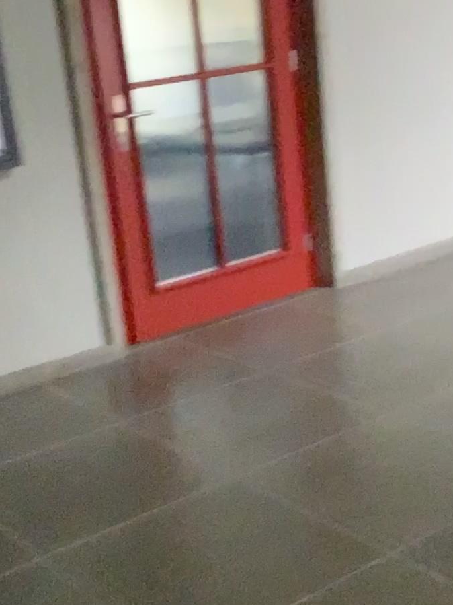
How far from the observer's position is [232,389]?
4134 millimetres

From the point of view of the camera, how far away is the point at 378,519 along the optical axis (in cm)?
303

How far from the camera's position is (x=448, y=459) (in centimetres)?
336

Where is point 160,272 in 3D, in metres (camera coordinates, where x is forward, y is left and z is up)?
(4.92, 0.30, 0.13)

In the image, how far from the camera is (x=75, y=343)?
15.0ft

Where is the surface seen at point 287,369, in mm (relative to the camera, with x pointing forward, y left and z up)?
(4288, -243, -265)

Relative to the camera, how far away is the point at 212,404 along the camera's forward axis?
4.01 metres

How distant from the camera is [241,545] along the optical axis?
2968mm

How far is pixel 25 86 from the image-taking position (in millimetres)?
4256

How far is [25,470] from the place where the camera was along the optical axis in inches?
142

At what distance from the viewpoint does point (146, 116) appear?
15.4ft
